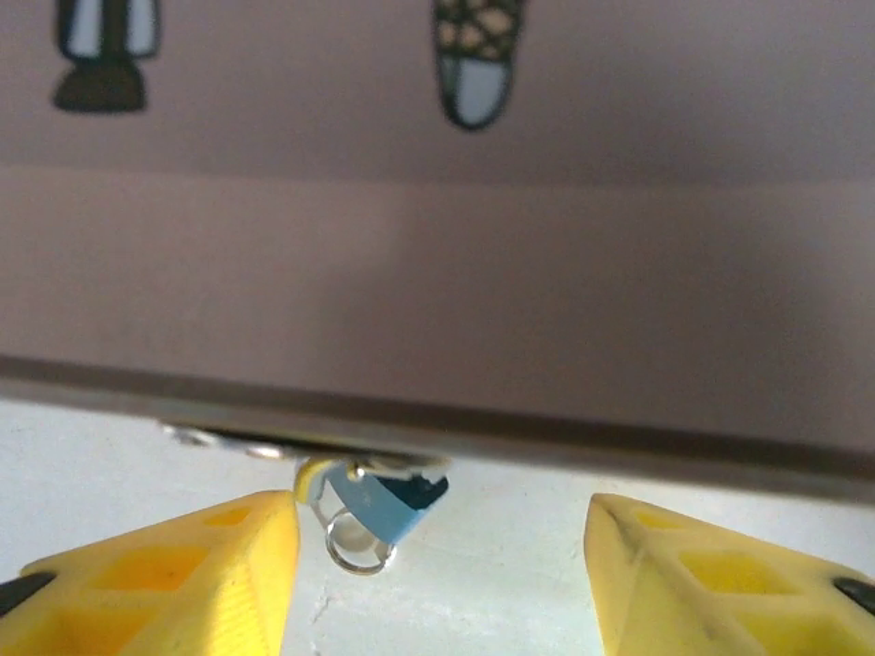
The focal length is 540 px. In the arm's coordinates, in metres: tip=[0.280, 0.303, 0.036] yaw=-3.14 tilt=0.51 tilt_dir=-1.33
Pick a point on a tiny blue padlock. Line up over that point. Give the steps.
Tiny blue padlock: pixel (391, 499)
Spot straight below the gripper: (454, 488)
Offset right in the image ≈ -0.006 m
Offset up in the image ≈ 0.007 m, after correcting for the viewing angle (in raw pixels, the point is below the landing spot)
Image right, in the arm's axes = (cos(yaw), sin(yaw)) = (cos(-3.14), sin(-3.14)) = (-1.000, -0.002)
Image up, in the arm's axes = (-sin(yaw), cos(yaw)) = (0.002, -1.000)
Move = offset right × image right + offset up × image up = -0.006 × (-1.000, -0.002) + 0.007 × (0.002, -1.000) = (0.006, -0.007) m
New position = tip + move = (0.280, 0.303) + (0.006, -0.007) = (0.286, 0.296) m
Distance to move = √(0.006² + (-0.007)²) = 0.009 m
Lined up before the move (within 0.02 m)? 0.009 < 0.02, so yes
